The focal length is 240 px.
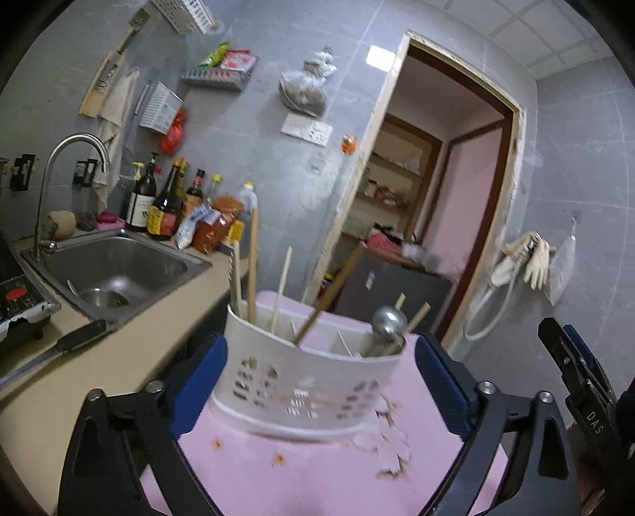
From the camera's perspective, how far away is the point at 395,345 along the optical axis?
246 millimetres

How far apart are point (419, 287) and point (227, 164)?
116.7cm

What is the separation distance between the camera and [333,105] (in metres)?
0.75

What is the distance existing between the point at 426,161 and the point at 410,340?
2.00 m

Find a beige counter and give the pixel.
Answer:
[91,365]

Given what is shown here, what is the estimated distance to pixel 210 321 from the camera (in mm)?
423

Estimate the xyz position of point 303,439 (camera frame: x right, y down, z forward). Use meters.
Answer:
(-0.017, 0.187, 0.217)

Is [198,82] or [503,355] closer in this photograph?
[198,82]

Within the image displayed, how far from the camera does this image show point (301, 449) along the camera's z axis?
8.26 inches

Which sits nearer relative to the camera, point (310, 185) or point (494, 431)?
point (494, 431)

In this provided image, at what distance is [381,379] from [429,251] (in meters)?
1.81

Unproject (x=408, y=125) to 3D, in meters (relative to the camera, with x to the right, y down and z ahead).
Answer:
(0.833, -1.313, 1.863)

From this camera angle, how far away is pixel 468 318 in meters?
0.93

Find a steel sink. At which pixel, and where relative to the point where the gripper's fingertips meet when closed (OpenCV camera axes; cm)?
[115,270], offset (-60.1, -2.7, 40.5)

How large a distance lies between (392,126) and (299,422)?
234.0 cm

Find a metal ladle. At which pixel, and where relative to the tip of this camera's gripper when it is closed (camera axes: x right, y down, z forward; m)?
(388, 320), offset (0.079, 0.024, 0.130)

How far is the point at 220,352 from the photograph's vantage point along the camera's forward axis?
0.336 ft

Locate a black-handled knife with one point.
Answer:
(60,345)

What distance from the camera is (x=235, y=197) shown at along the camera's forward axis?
0.77 metres

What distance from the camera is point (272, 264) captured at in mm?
879

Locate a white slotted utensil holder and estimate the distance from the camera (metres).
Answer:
(302, 381), 0.199 metres

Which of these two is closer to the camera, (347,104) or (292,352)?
(292,352)
